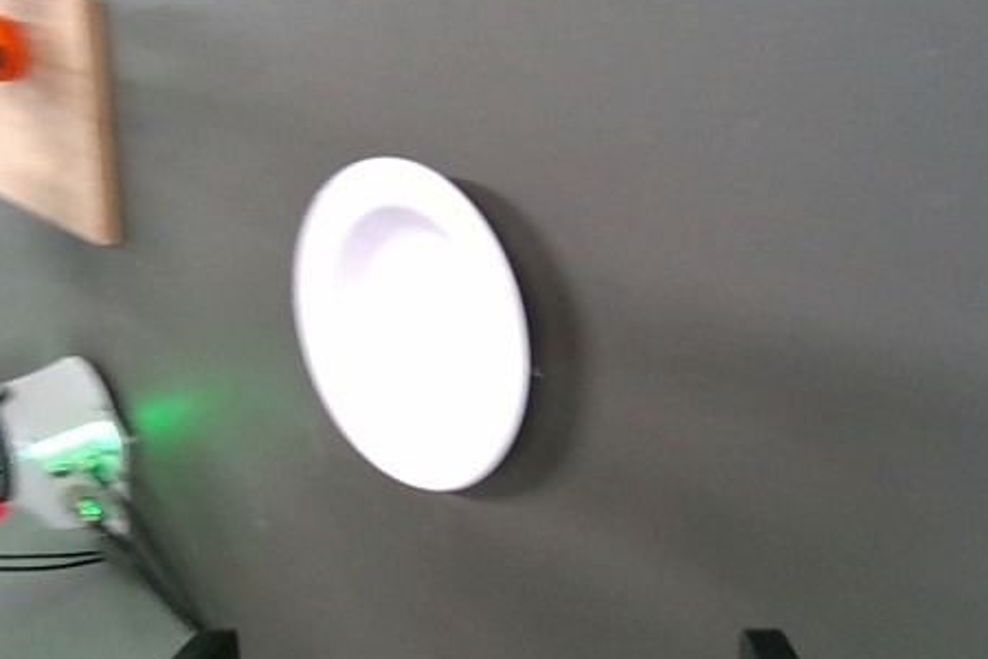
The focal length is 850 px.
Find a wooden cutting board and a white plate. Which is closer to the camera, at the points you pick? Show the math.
Wooden cutting board: at (36, 126), depth ≈ 90.9 cm
White plate: at (407, 302), depth ≈ 57.5 cm
Comparison: 57.5 < 90.9
Answer: white plate
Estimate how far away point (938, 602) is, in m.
0.393
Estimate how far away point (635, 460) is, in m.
0.492
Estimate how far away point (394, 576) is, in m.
0.678
